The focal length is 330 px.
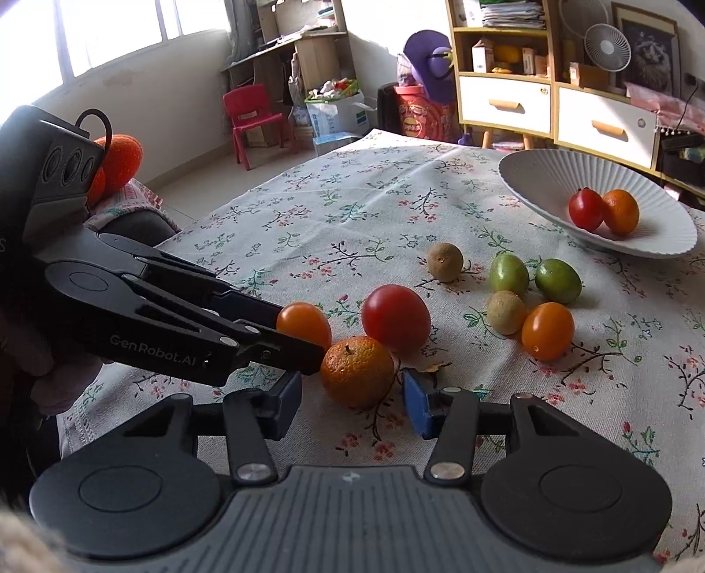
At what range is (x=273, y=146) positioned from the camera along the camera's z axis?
2.038 meters

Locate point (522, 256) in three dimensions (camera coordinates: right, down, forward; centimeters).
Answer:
(13.0, -3.3, 22.1)

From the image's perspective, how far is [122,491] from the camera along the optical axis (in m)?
0.041

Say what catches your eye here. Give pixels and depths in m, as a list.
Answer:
- mandarin (357, 370): 0.133 m

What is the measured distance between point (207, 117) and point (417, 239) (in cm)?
239.9

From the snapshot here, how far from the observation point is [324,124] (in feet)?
4.928

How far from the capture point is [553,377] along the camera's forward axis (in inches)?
5.82

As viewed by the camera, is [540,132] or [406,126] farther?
[406,126]

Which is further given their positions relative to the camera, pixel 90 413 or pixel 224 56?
pixel 224 56

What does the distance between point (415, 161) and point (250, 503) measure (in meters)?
0.431

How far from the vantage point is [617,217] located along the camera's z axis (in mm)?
201

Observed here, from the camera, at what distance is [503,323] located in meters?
0.166

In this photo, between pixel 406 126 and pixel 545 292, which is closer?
pixel 545 292

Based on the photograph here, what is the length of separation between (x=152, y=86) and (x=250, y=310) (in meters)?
2.393

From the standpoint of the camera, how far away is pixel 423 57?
1.019m

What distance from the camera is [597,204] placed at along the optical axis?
0.673 ft

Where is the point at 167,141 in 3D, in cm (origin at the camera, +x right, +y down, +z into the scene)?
(-127.9, -111.3, 185.7)

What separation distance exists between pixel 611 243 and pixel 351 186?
286 millimetres
